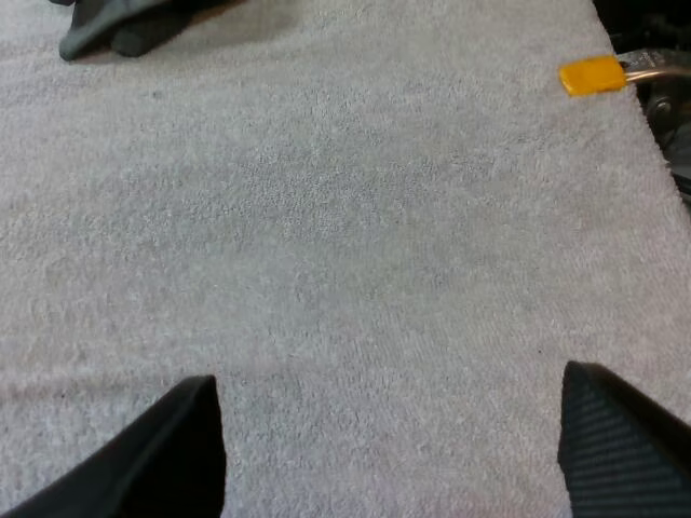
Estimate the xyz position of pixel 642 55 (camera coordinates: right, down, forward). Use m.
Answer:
(0.174, -0.129, 0.399)

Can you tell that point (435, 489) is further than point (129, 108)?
No

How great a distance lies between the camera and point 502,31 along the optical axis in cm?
42.7

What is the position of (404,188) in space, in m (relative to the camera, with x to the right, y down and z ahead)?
(0.028, -0.045, 0.361)

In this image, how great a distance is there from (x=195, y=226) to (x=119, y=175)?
71 millimetres

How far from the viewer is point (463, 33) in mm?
431

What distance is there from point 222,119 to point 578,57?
22.2 cm

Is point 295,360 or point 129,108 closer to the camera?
point 295,360

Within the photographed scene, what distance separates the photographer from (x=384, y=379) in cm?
28.8

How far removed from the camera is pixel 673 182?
34.4cm

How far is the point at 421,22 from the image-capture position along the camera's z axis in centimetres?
44.3

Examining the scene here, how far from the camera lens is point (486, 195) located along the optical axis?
1.152 feet

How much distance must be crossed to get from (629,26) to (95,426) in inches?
38.83

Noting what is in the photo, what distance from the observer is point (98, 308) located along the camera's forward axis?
333 mm

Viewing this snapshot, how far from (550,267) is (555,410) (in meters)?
0.075

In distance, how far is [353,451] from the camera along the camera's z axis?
0.267 metres
